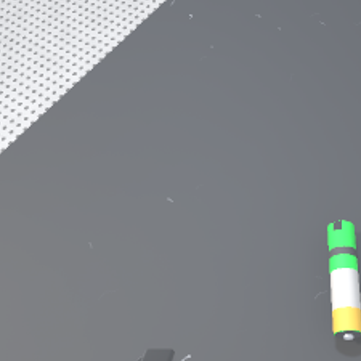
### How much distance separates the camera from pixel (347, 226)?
18.6 cm.

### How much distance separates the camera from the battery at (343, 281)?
17.4 cm.

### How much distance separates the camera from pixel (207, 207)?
21.7 cm.

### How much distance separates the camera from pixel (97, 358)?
19.1 cm.

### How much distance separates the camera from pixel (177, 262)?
20.5 cm.

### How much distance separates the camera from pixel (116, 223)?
22.2 cm.

